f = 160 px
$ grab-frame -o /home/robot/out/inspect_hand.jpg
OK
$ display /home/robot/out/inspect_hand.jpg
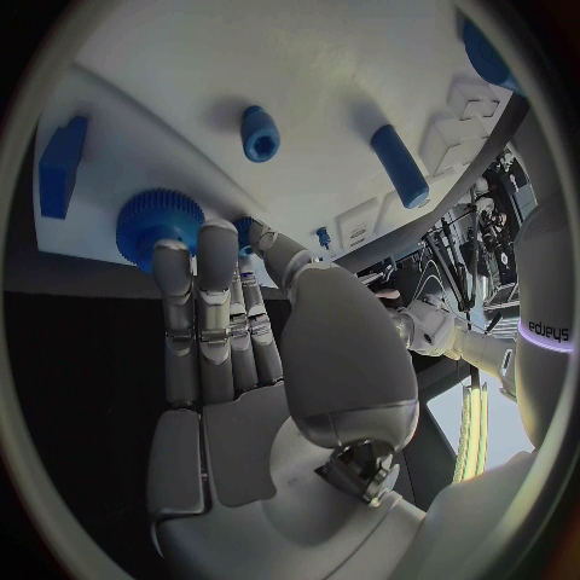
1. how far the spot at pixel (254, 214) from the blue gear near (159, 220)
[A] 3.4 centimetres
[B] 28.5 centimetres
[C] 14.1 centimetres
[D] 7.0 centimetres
[D] 7.0 centimetres
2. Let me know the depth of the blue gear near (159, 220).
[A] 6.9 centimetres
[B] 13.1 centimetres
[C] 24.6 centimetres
[A] 6.9 centimetres
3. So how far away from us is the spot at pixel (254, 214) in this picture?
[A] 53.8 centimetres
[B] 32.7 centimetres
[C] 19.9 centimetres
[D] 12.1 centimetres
[D] 12.1 centimetres
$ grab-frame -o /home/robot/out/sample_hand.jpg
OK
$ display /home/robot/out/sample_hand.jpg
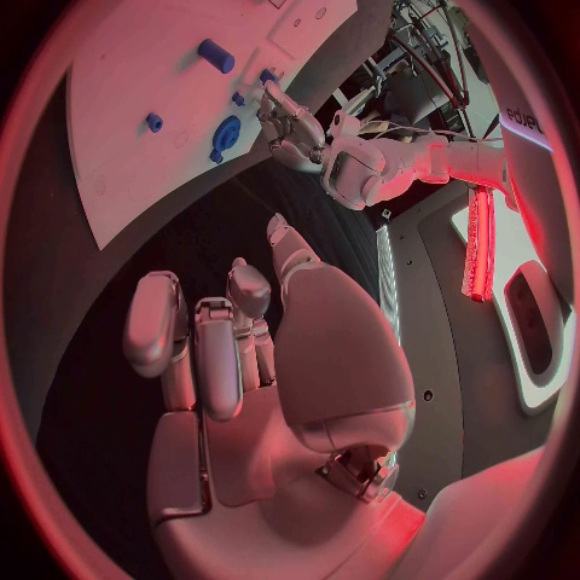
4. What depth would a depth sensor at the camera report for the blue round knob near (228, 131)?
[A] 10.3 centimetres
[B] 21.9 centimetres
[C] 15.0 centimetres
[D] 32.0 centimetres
[B] 21.9 centimetres
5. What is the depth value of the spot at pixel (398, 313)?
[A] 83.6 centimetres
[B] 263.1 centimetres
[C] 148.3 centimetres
[C] 148.3 centimetres
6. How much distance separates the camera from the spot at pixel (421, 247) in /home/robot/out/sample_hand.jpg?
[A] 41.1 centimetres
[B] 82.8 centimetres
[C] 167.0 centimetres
[C] 167.0 centimetres
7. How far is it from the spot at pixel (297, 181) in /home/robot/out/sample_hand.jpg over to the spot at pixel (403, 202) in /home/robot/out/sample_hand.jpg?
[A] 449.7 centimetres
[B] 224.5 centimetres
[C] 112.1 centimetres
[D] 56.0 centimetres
[B] 224.5 centimetres
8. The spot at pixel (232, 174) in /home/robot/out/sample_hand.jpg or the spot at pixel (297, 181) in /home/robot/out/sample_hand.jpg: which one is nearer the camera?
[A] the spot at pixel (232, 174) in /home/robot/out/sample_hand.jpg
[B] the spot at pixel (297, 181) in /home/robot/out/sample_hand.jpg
[A] the spot at pixel (232, 174) in /home/robot/out/sample_hand.jpg
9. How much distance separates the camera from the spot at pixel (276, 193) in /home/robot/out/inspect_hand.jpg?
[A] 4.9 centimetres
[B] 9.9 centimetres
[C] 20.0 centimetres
[B] 9.9 centimetres
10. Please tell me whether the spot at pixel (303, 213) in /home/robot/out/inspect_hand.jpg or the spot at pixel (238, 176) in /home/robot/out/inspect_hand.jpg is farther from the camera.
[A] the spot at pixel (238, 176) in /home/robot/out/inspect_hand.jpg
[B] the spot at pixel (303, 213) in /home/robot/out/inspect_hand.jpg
[B] the spot at pixel (303, 213) in /home/robot/out/inspect_hand.jpg
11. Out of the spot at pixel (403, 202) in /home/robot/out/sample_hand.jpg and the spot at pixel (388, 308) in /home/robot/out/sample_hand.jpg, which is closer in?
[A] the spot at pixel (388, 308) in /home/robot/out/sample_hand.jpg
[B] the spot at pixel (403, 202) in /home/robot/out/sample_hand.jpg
[A] the spot at pixel (388, 308) in /home/robot/out/sample_hand.jpg
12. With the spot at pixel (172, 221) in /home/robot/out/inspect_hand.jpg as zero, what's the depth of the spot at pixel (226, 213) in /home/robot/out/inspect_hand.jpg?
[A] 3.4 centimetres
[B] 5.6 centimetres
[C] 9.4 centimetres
[A] 3.4 centimetres
